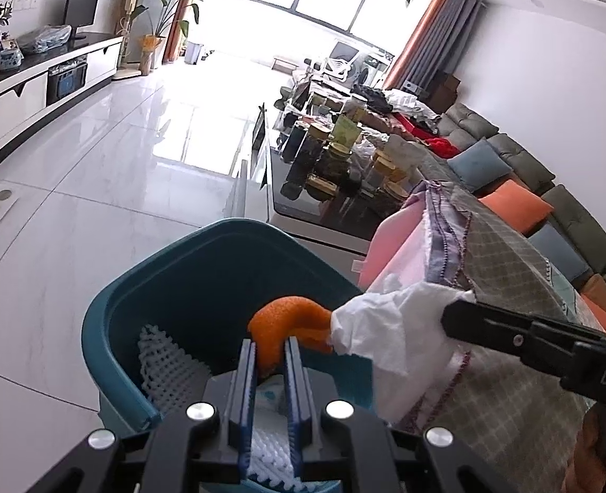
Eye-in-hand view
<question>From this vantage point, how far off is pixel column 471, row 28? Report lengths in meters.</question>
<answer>Depth: 2.793 meters.</answer>
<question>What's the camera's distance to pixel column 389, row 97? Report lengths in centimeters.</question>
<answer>Estimated at 271.4 centimeters.</answer>
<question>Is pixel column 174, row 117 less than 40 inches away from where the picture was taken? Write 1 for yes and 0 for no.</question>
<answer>0</answer>
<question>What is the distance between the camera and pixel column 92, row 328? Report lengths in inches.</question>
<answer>5.7 inches or so.</answer>
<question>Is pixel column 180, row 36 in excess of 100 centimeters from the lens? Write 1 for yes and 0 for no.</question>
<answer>1</answer>
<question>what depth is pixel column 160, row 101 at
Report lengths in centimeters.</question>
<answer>It's about 203.8 centimeters away.</answer>
